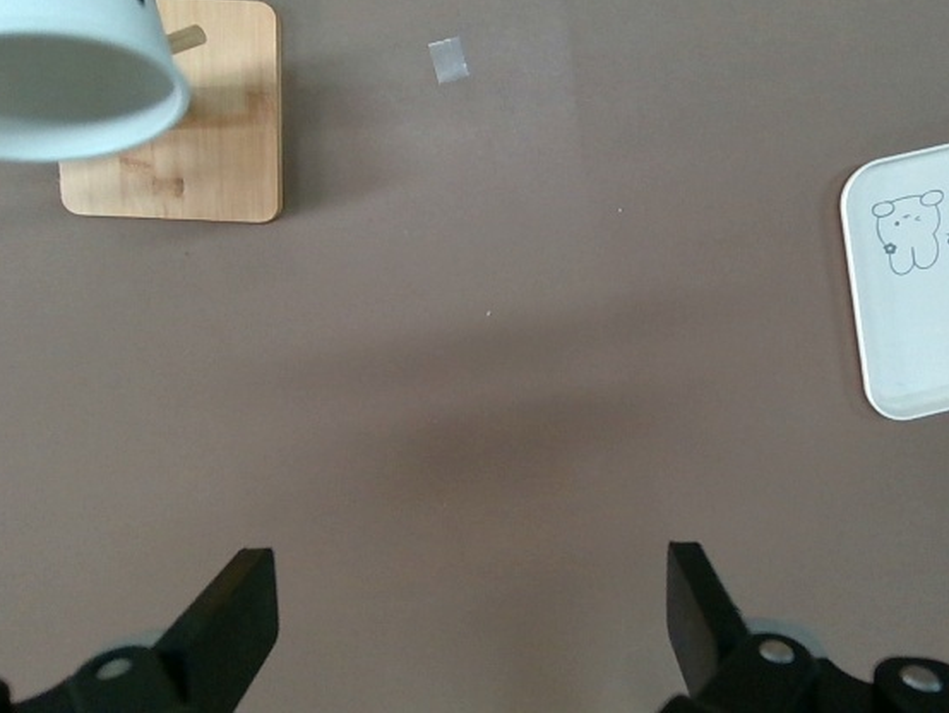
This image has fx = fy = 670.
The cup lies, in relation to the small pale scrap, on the left side of it in the image.
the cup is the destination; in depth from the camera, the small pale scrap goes closer
